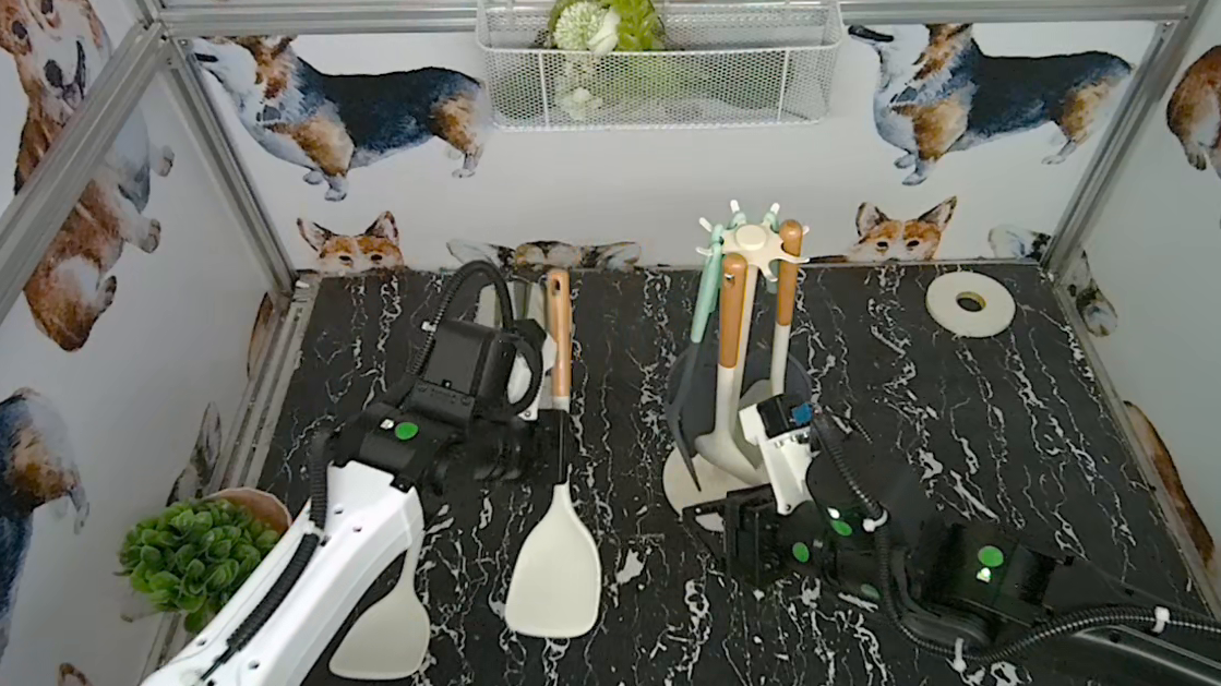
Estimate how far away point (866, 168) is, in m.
1.140
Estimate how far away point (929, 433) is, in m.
1.050
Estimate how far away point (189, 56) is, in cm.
97.4
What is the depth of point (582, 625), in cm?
74.5
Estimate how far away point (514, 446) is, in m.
0.675
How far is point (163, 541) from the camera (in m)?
0.765
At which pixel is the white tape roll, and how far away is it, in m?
(996, 314), 1.180 m
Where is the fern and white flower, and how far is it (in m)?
(618, 12), 0.831 m
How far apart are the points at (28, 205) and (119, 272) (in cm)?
15.2
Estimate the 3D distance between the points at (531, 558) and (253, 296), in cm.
68.1
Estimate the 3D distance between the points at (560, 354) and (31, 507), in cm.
49.5
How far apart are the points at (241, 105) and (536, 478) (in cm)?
68.7
